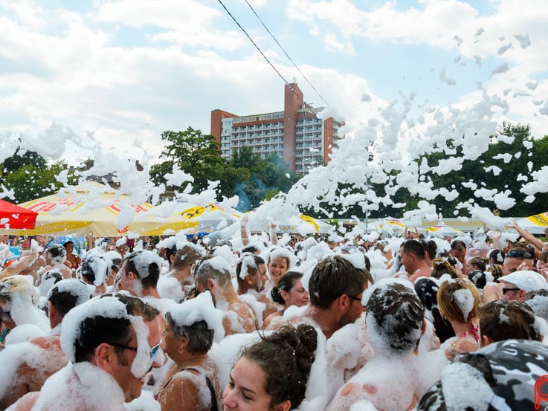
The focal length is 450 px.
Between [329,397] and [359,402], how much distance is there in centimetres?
80

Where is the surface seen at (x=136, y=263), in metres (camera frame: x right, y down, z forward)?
(-1.23, 0.52, 4.18)

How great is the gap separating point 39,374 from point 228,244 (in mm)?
6832

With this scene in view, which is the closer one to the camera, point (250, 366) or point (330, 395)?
point (250, 366)

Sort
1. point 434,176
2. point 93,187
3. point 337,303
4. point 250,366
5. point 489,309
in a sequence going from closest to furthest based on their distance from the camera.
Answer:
point 250,366 < point 489,309 < point 337,303 < point 93,187 < point 434,176

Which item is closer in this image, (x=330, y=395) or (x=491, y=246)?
(x=330, y=395)

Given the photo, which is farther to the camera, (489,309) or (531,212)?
(531,212)

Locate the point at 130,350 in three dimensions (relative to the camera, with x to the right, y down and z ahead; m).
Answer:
(-0.62, 0.63, 2.03)

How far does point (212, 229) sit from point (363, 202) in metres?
5.10

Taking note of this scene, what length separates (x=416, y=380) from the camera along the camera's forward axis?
7.16 ft

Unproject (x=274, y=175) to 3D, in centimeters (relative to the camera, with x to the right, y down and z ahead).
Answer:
(3, -370, 5660)

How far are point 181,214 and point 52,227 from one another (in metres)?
3.20

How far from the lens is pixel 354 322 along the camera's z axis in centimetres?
280

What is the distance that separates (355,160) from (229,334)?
558 centimetres

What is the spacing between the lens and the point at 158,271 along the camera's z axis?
428cm

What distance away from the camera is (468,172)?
109 feet

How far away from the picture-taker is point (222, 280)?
13.5 feet

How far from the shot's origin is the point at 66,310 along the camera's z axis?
3.11 meters

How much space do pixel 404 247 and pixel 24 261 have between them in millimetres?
5137

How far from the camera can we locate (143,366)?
2.07 metres

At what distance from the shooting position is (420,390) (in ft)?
7.11

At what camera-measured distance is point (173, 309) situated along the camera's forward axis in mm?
2748

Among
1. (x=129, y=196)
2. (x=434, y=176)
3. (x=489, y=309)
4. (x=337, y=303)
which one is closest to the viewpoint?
(x=489, y=309)
